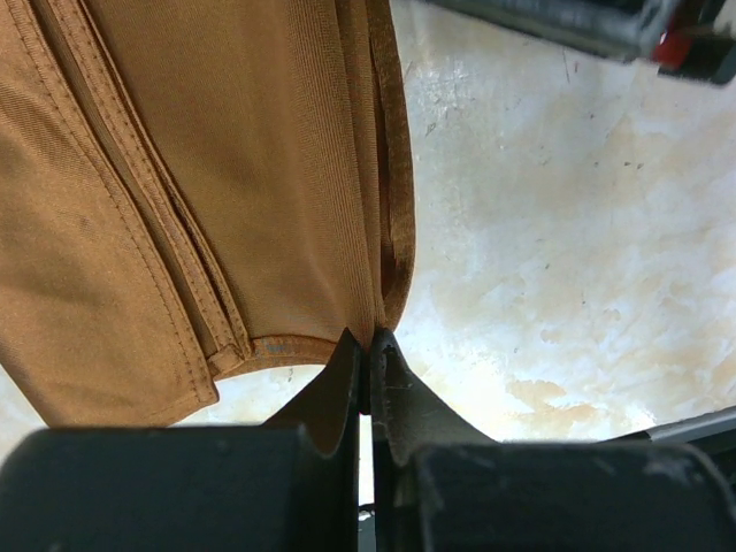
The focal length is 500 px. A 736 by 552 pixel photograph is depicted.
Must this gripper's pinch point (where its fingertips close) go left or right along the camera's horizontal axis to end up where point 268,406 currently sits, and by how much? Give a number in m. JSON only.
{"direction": "left", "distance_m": 0.043}

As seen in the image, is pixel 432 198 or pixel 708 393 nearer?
pixel 432 198

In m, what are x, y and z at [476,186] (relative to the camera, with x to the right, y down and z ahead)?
(0.040, -0.033, 0.182)

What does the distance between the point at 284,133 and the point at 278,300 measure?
62 mm

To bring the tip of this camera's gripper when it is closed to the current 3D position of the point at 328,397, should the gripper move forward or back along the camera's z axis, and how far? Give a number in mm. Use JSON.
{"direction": "back", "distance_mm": 57}

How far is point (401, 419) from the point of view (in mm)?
81

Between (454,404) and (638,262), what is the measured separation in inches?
3.90

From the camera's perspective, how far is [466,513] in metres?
0.030

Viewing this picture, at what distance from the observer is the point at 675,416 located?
24.9 cm

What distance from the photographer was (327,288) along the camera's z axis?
17.1 cm

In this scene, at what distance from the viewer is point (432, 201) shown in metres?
0.182

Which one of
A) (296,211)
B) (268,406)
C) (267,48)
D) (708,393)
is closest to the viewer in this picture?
(267,48)

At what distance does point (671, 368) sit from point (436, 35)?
189 millimetres

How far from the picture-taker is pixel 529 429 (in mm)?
238

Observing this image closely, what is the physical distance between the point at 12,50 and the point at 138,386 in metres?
0.118

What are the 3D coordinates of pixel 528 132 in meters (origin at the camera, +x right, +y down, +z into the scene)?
(0.057, -0.051, 0.176)

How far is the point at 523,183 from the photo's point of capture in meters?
0.184

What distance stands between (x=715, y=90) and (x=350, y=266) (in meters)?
0.150

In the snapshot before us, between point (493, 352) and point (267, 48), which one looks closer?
point (267, 48)

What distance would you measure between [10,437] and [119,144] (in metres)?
0.132

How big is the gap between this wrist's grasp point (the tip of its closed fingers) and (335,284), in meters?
0.025

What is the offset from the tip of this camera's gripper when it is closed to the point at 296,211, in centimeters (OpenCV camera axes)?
(-2.4, -4.1, 1.6)

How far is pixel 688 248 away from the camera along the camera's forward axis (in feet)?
0.678

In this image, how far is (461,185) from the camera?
0.592ft

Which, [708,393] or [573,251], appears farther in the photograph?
[708,393]

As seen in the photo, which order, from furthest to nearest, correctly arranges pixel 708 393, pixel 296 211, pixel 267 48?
pixel 708 393 → pixel 296 211 → pixel 267 48

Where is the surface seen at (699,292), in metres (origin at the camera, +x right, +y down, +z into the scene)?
(0.147, 0.007, 0.218)
